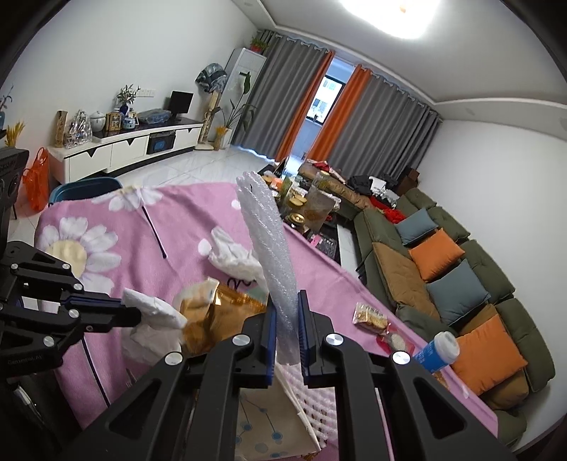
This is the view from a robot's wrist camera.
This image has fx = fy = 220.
[request] At which pixel can you see a white cap, and how far away, in inches?
[reply] x=448, y=347, 10 inches
[request] What depth does the camera see the spot at x=343, y=116 at, in inches? No need to be exact. Just the number.
[reply] 120
[request] Does this frame include the biscuit packet? (yes/no)
[reply] yes
